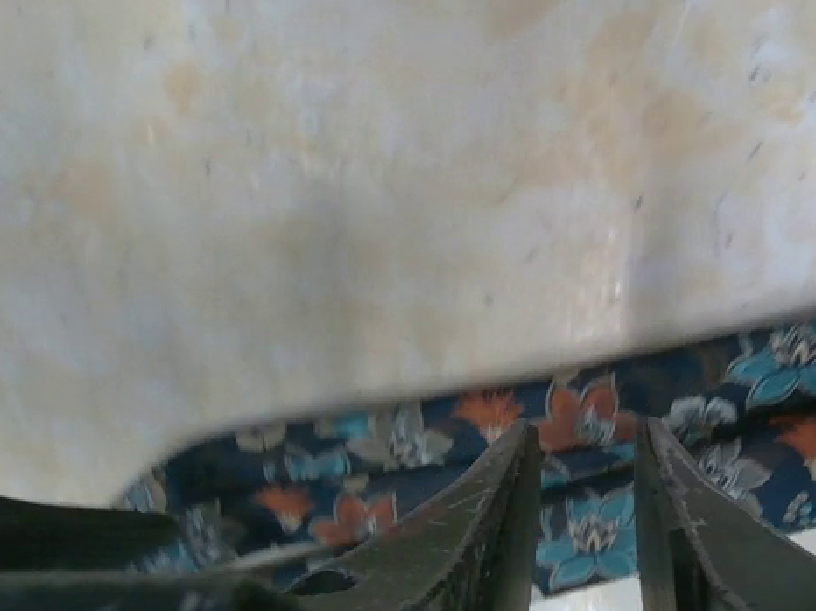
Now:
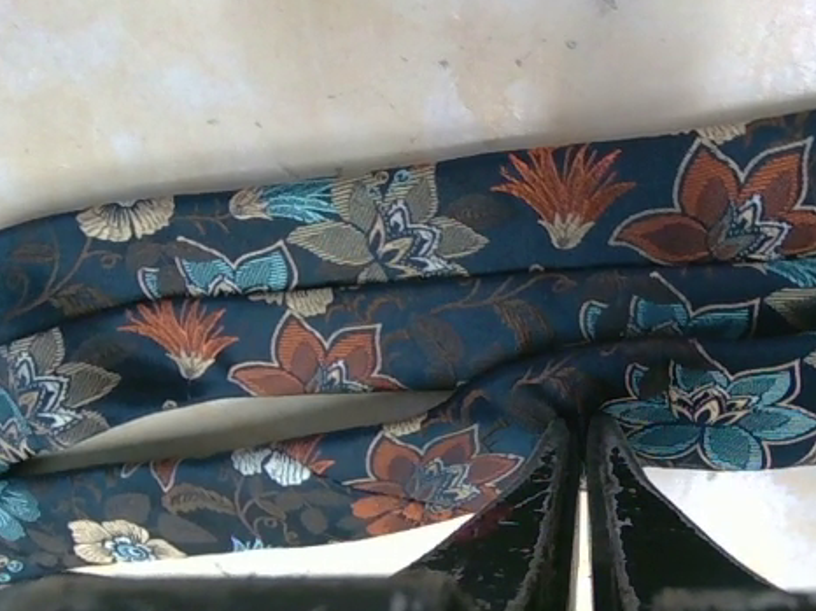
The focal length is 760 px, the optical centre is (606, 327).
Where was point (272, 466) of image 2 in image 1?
hidden
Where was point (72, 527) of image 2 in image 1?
out of view
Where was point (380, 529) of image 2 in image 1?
out of view
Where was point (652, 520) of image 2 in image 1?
on the gripper
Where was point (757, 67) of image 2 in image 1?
[568, 325]
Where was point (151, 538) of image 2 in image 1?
out of view
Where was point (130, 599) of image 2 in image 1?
on the gripper
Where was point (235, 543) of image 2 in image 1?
out of view
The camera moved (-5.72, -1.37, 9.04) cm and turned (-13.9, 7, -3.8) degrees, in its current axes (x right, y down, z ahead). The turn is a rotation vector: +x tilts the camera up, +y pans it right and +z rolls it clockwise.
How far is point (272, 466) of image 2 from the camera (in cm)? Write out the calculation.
In image 1: hidden, so can't triangulate
Estimated depth ≈ 15.3 cm
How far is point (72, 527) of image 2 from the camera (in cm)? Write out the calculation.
In image 1: out of view, so can't triangulate
Estimated depth ≈ 16.5 cm
